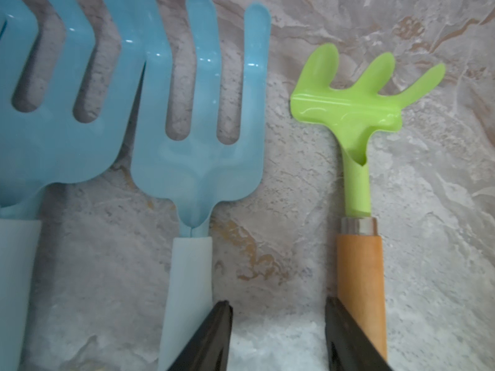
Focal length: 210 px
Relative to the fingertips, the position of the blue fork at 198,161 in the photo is higher.
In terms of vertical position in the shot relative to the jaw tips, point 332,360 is further down.
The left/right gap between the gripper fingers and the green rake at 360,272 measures 4.0 centimetres to the right.
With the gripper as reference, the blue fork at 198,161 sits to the left.
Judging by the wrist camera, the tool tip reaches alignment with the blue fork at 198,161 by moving up.
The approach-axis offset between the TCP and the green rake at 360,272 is 1.1 centimetres.
